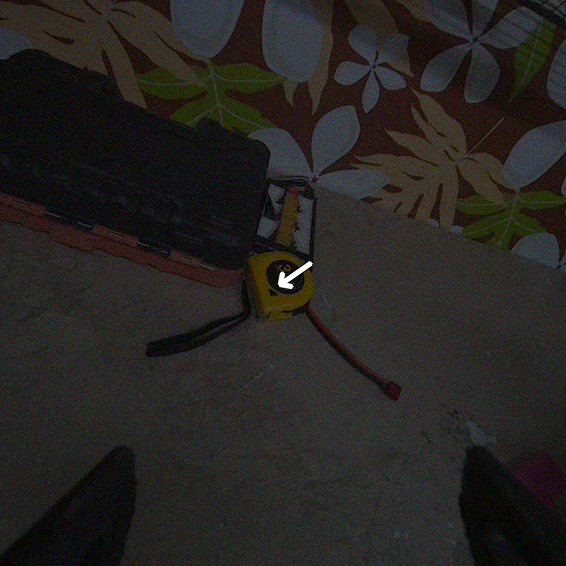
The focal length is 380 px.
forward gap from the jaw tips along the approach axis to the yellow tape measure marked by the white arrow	22.2 centimeters.
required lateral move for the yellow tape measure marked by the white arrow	Left.
